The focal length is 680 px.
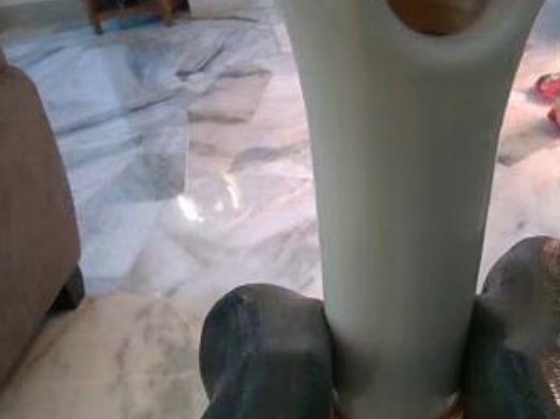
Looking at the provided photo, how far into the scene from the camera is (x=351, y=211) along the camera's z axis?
77mm

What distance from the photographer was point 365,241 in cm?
7.8

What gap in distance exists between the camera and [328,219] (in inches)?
3.20

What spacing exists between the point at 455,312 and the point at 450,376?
0.039 feet

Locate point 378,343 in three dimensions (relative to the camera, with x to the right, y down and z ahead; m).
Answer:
(0.013, 0.017, 0.086)

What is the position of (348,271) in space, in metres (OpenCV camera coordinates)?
(0.008, 0.008, 0.082)

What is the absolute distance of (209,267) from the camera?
1.378 meters

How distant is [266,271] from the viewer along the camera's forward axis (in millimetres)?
1330

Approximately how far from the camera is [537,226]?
1.297m

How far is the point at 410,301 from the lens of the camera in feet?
0.268

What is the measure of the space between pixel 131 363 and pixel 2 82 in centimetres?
48.9

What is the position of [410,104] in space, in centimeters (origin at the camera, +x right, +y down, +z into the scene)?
(1.3, -1.0, 6.6)

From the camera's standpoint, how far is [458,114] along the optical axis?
0.068 meters

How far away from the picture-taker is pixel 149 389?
1122 mm
